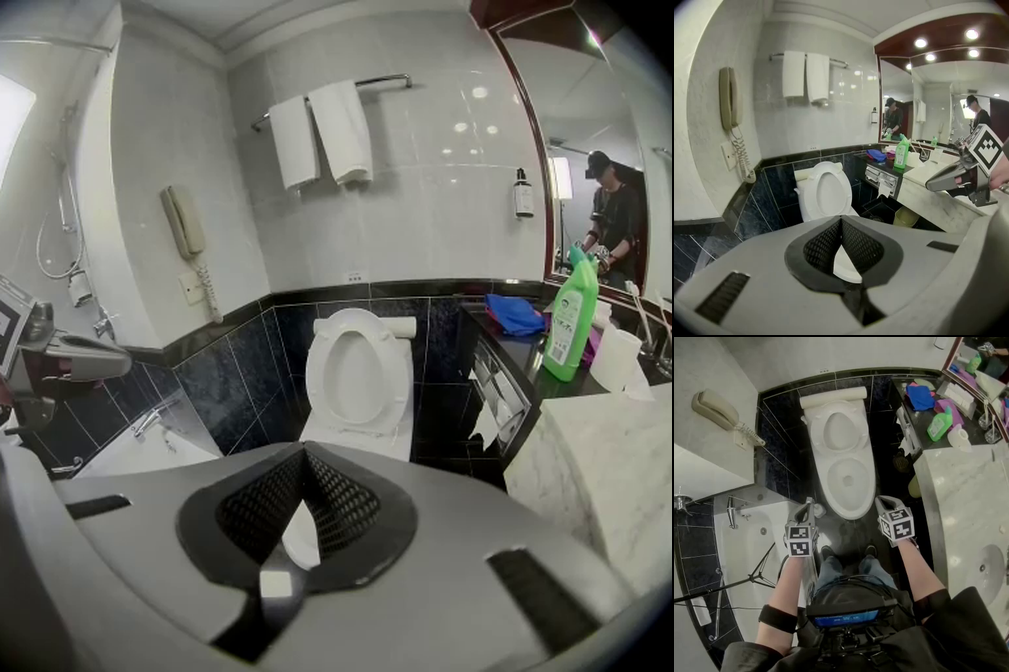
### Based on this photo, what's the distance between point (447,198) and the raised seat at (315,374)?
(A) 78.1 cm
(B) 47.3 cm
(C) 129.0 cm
A

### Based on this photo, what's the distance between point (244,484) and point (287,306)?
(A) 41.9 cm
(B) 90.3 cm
B

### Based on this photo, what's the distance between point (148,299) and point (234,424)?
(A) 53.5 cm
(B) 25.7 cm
A

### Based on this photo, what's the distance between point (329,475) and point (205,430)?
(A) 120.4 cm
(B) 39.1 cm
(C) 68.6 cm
C

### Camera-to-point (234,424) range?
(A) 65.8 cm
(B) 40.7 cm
A

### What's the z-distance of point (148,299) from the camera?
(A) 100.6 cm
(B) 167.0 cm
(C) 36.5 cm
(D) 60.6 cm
C

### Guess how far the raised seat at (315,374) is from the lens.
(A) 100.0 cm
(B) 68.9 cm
B

